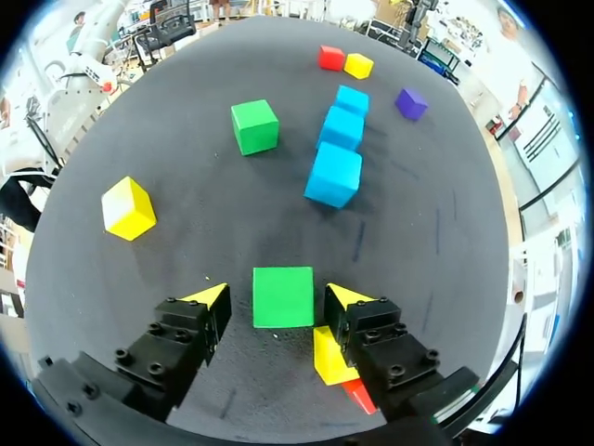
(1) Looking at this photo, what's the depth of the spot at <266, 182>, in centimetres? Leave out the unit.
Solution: 14.3
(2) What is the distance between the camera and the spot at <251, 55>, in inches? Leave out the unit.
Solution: 8.9
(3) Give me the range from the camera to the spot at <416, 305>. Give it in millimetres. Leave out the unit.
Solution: 115
